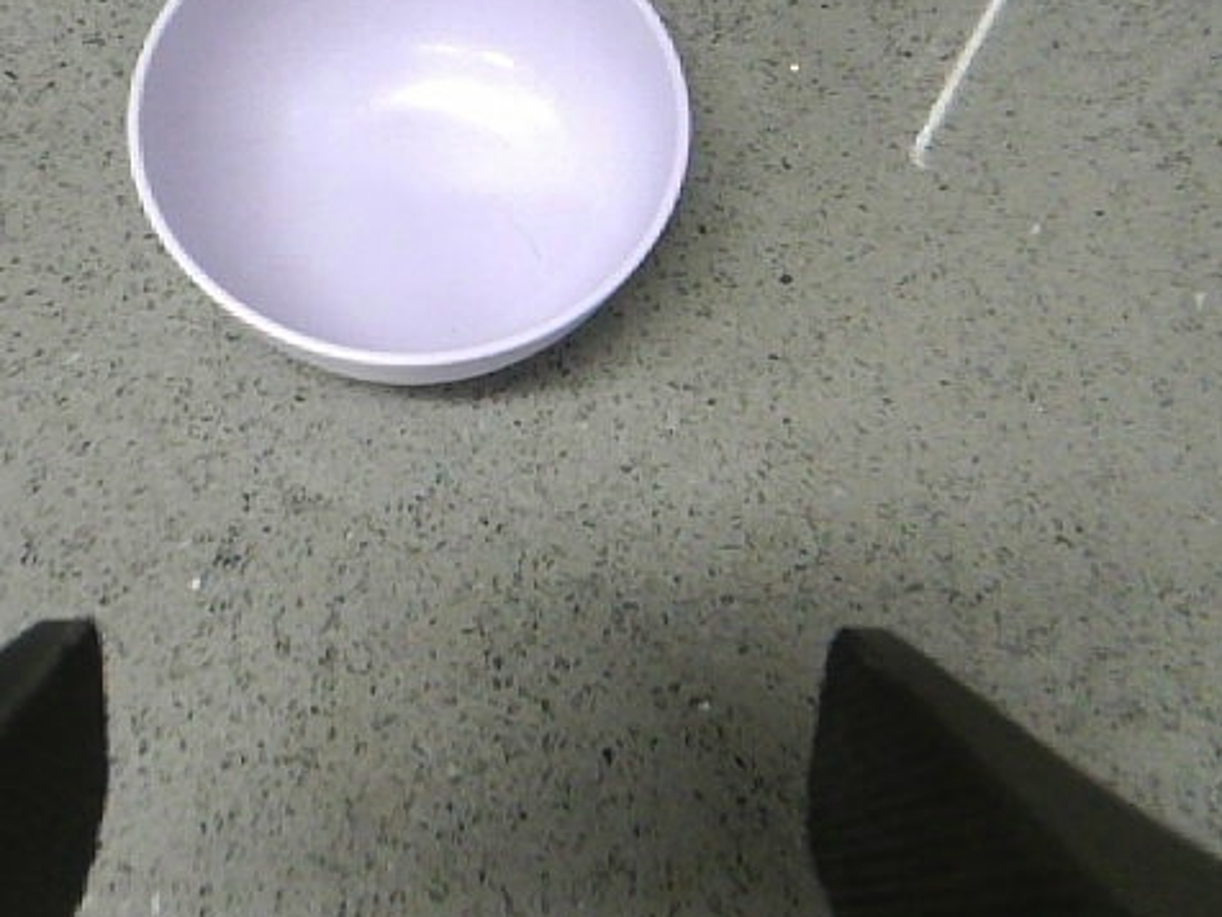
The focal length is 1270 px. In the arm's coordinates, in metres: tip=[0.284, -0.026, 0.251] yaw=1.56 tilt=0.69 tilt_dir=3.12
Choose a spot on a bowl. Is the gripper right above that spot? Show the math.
Bowl: pixel (412, 106)
Spot straight below the gripper: (443, 781)
Gap right in the picture ≈ -0.013 m
Gap up in the picture ≈ 0.179 m
Picture right, in the arm's axes = (cos(yaw), sin(yaw)) = (cos(1.56), sin(1.56)) = (0.011, 1.000)
Picture up, in the arm's axes = (-sin(yaw), cos(yaw)) = (-1.000, 0.011)
Move = gap right · picture right + gap up · picture up = -0.013 · (0.011, 1.000) + 0.179 · (-1.000, 0.011) = (-0.179, -0.011) m
New position = tip + move = (0.284, -0.026) + (-0.179, -0.011) = (0.105, -0.037) m
Length of the move = √((-0.179)² + (-0.011)²) = 0.179 m
Lined up (within 0.02 m)? 0.179 ≥ 0.02, so no
